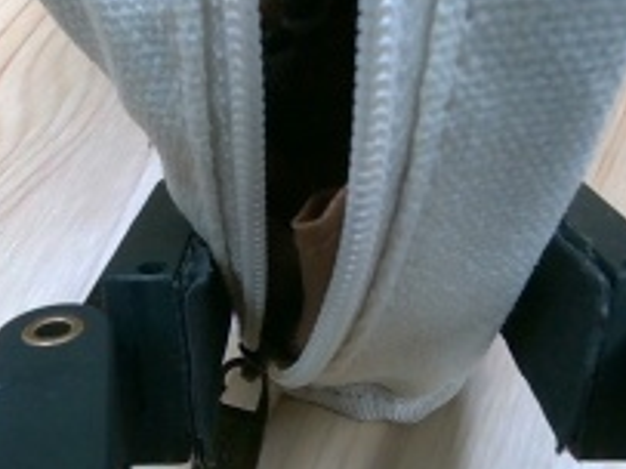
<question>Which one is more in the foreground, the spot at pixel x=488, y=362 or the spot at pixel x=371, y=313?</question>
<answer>spot at pixel x=371, y=313</answer>
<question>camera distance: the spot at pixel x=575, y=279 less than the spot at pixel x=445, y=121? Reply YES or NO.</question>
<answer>NO</answer>
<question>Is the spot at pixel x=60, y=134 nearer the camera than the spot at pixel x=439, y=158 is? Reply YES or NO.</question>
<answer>NO</answer>
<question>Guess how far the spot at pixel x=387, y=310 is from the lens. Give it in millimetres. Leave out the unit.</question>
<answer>74</answer>
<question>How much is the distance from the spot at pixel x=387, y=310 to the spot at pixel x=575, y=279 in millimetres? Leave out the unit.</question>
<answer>23</answer>
